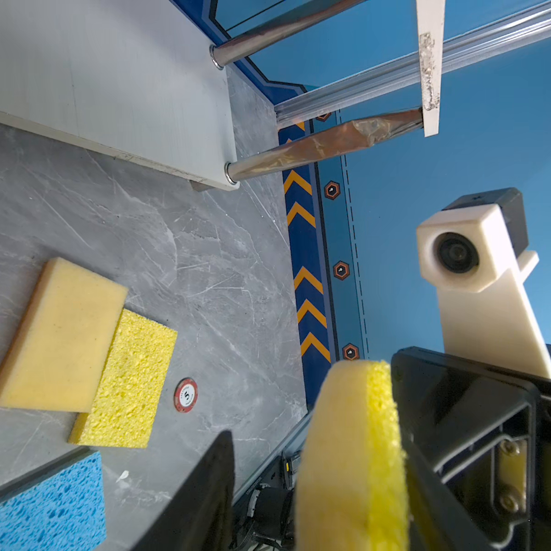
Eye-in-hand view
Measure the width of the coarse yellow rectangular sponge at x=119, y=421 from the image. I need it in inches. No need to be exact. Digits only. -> 3
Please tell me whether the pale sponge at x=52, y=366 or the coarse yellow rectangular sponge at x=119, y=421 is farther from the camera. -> coarse yellow rectangular sponge
